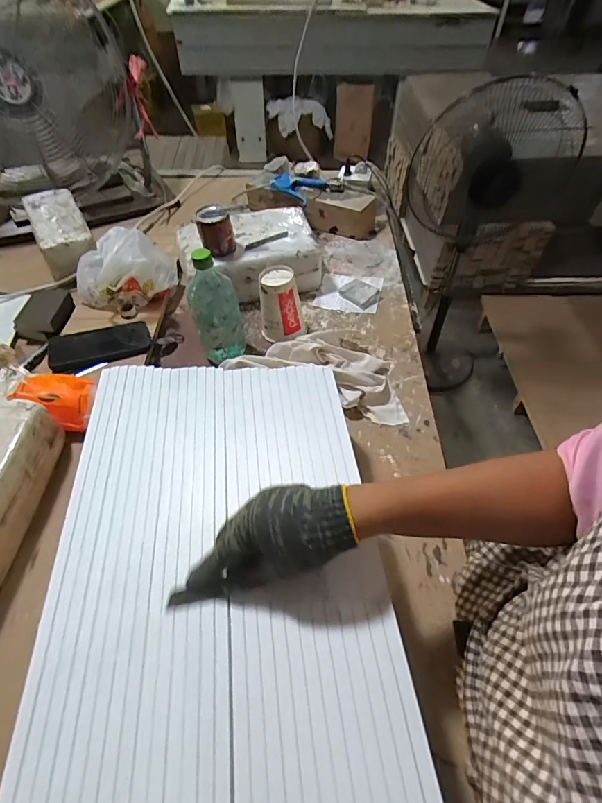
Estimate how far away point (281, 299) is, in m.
0.737
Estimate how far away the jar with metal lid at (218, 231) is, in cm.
81.9
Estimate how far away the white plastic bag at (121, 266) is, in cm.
84.2
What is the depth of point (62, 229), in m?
0.924
